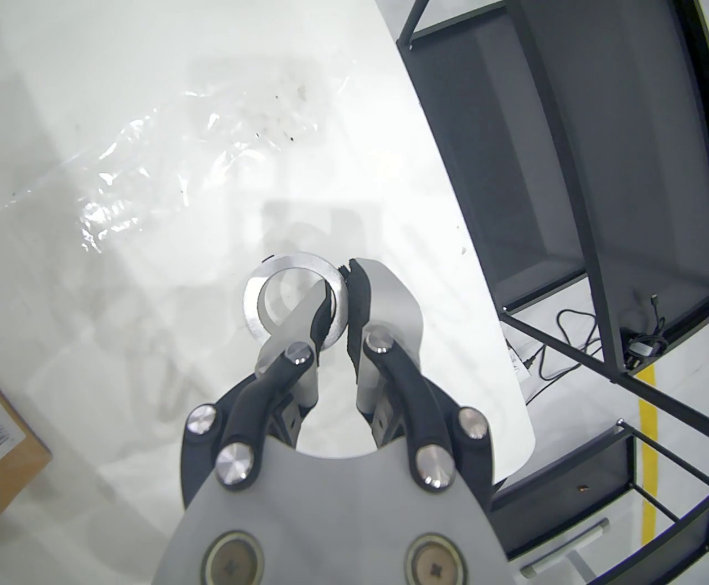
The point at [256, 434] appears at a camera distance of 6 cm.
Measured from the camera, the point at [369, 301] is 10 cm away.
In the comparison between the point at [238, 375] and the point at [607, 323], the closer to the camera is the point at [238, 375].
